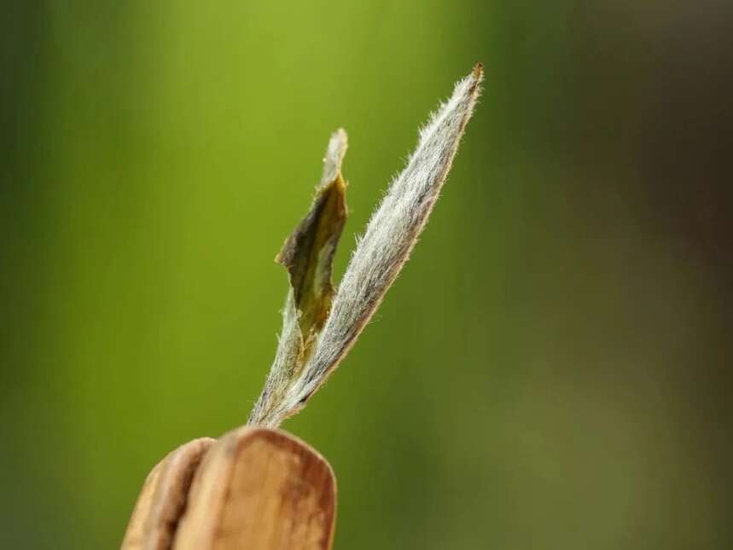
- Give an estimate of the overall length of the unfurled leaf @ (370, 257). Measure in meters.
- 0.028 meters
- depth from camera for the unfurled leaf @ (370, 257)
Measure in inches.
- 3.4 inches
